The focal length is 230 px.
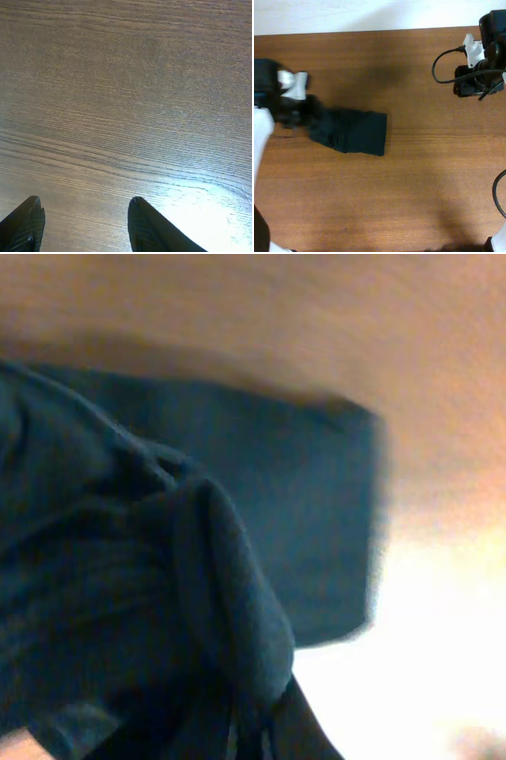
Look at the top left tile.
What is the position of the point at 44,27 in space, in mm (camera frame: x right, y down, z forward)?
(-95, -116, 253)

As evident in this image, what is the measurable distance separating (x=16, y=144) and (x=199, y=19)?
0.856ft

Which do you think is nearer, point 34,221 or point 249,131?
point 34,221

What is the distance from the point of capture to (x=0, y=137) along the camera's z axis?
0.275 meters

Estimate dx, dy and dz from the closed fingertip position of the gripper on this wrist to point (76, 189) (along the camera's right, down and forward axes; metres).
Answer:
(-0.047, 0.049, 0.198)

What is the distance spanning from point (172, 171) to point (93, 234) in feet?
0.446

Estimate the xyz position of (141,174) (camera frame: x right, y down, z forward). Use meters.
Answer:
(0.018, 0.060, 0.290)

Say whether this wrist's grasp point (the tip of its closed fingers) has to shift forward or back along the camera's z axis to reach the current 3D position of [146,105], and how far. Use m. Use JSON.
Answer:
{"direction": "forward", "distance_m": 0.181}

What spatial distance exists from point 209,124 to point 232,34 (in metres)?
0.099

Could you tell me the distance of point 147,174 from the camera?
29.0cm

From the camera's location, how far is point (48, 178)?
288 millimetres

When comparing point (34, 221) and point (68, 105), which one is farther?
point (68, 105)

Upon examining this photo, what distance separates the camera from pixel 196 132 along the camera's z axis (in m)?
0.282

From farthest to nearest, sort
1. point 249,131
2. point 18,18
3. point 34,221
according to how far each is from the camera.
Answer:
point 249,131
point 18,18
point 34,221

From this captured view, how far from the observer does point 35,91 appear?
26.6cm

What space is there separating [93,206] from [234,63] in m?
0.238

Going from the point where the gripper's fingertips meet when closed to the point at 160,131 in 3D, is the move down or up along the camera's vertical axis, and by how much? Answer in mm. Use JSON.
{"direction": "up", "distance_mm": 28}

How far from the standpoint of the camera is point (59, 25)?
253mm

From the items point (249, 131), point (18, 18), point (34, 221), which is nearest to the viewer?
point (34, 221)

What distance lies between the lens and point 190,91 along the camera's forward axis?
27.3cm

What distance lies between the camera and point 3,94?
0.265m

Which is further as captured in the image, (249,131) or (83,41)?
(249,131)

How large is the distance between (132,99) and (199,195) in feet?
0.475

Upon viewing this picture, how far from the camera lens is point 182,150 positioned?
0.938 feet

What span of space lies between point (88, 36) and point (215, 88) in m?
0.155

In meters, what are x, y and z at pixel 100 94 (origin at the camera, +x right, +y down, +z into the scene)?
(-0.031, -0.038, 0.269)

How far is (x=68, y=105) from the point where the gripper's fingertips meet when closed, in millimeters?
194
